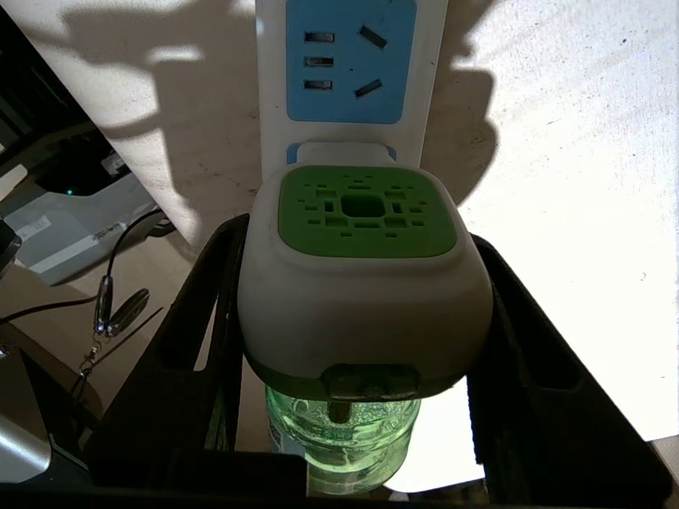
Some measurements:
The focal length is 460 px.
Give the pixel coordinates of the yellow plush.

Yellow plush not found.

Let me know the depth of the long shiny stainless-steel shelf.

Not found.

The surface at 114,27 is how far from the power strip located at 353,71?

Around 8.8 cm.

